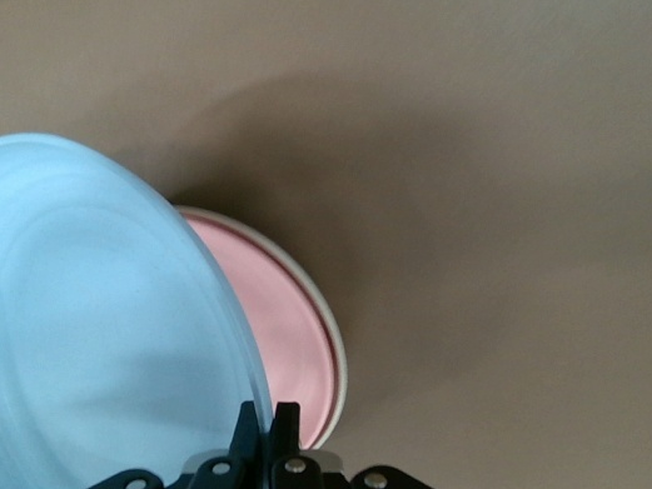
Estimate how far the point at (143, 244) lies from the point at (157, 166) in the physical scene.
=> Just about 0.129m.
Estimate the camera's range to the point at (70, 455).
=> About 0.218m.
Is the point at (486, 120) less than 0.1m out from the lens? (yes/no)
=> no
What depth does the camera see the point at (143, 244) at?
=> About 0.173m from the camera.
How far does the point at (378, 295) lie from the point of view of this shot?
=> The depth is 0.287m.
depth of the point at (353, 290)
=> The depth is 0.289m.
